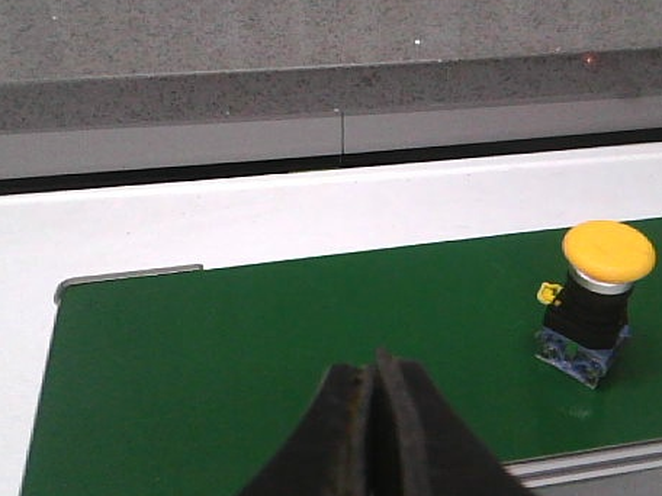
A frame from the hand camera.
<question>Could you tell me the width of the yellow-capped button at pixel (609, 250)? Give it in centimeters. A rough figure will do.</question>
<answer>4 cm</answer>
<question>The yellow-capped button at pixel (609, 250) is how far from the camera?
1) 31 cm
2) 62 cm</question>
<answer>1) 31 cm</answer>
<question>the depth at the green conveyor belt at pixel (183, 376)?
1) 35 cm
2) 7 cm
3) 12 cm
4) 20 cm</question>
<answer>1) 35 cm</answer>
